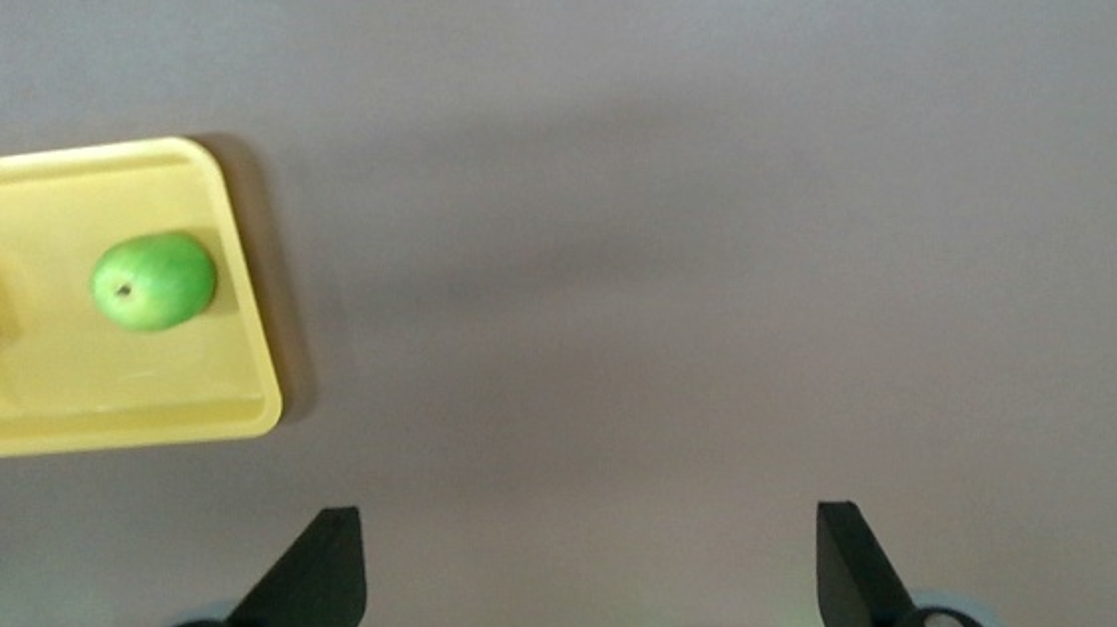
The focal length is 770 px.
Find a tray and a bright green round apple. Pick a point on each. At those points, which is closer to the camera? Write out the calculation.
Tray: at (86, 385), depth ≈ 70.3 cm
Bright green round apple: at (156, 279), depth ≈ 59.6 cm
Depths: 59.6 < 70.3
Closer to the camera: bright green round apple
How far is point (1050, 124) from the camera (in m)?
0.575
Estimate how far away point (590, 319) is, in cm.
64.8
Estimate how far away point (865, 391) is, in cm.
64.9
